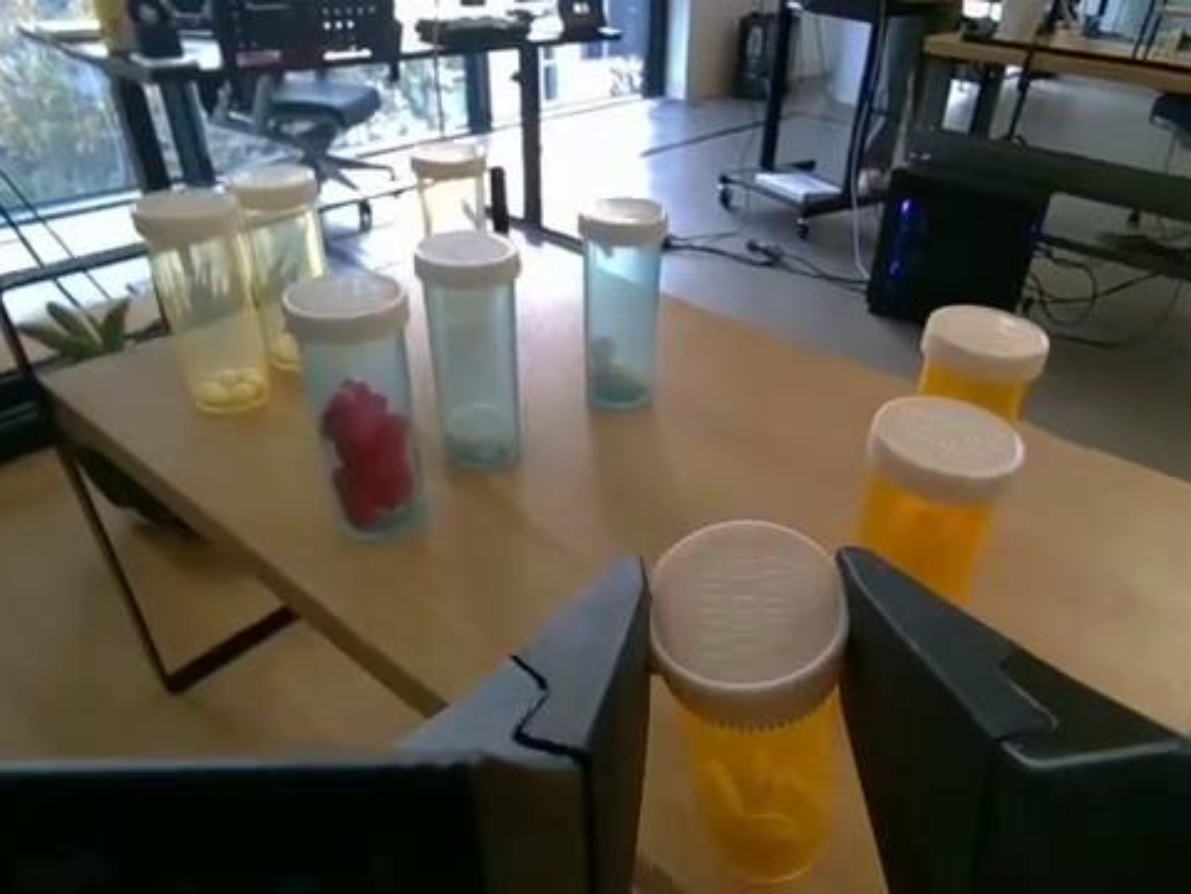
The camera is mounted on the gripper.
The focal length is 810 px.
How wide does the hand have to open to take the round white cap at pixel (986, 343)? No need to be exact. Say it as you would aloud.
Twenty-six millimetres.
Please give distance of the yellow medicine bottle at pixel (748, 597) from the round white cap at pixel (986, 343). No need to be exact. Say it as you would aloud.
One hundred four millimetres.
